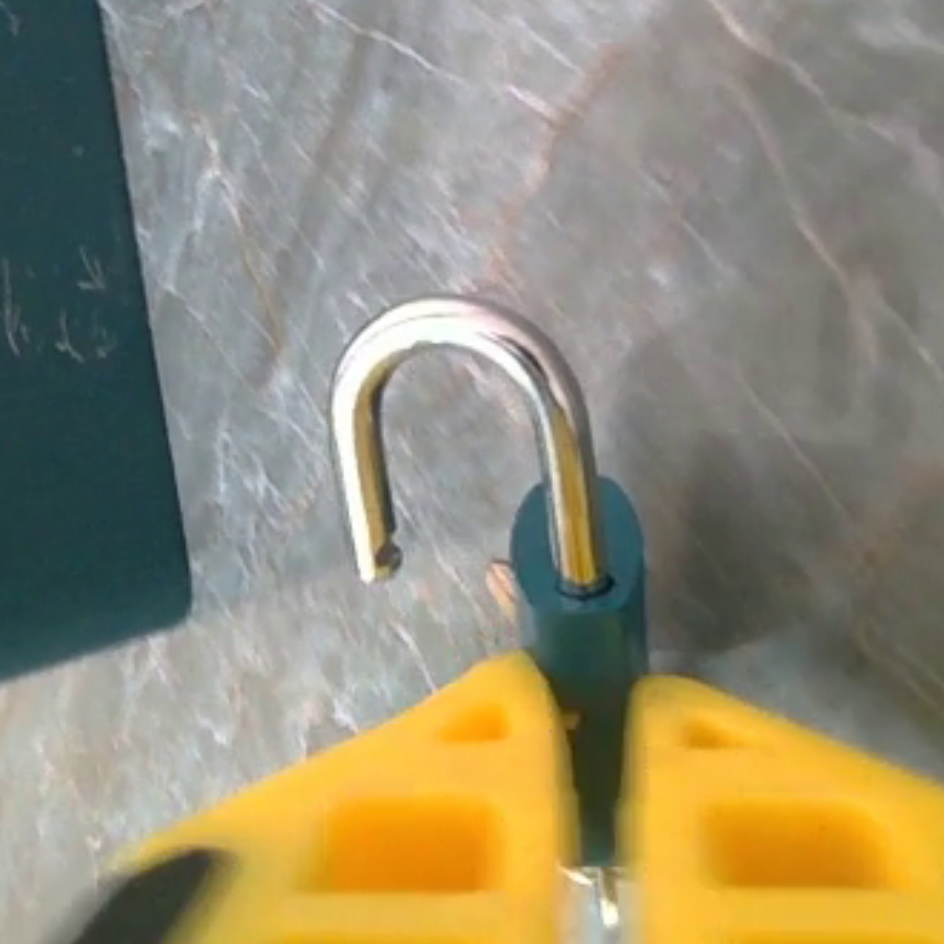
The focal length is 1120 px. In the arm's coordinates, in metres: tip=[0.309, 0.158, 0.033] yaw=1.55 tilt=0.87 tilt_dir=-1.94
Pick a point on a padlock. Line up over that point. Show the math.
Padlock: at (579, 619)
Where the gripper would land: (757, 656)
Gap right in the image: about -0.002 m
Gap up in the image: about 0.011 m
Image right, in the arm's axes = (cos(yaw), sin(yaw)) = (cos(1.55), sin(1.55)) = (0.021, 1.000)
Image up, in the arm's axes = (-sin(yaw), cos(yaw)) = (-1.000, 0.021)
Move = gap right * image right + gap up * image up = -0.002 * (0.021, 1.000) + 0.011 * (-1.000, 0.021) = (-0.011, -0.002) m
New position = tip + move = (0.309, 0.158) + (-0.011, -0.002) = (0.298, 0.156) m
Length of the move = sqrt((-0.011)^2 + (-0.002)^2) = 0.011 m
Lined up to begin with (within 0.02 m)? 0.011 < 0.02, so yes
